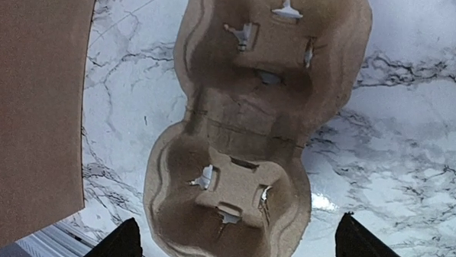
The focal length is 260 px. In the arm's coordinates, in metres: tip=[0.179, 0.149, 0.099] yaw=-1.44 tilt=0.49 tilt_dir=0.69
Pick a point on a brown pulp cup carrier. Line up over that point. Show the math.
Brown pulp cup carrier: pixel (273, 34)
Where the gripper would land: (272, 169)
Offset right in the picture ≈ 0.001 m
Offset up in the picture ≈ 0.094 m
Picture right, in the arm's axes = (cos(yaw), sin(yaw)) = (cos(-1.44), sin(-1.44)) = (0.130, -0.991)
Picture up, in the arm's axes = (-sin(yaw), cos(yaw)) = (0.991, 0.130)
Move = offset right × picture right + offset up × picture up = 0.001 × (0.130, -0.991) + 0.094 × (0.991, 0.130) = (0.093, 0.011) m
New position = tip + move = (0.179, 0.149) + (0.093, 0.011) = (0.272, 0.160) m
Length of the move = √(0.093² + 0.011²) = 0.094 m
Lined up before moving (within 0.02 m)? 0.094 ≥ 0.02, so no
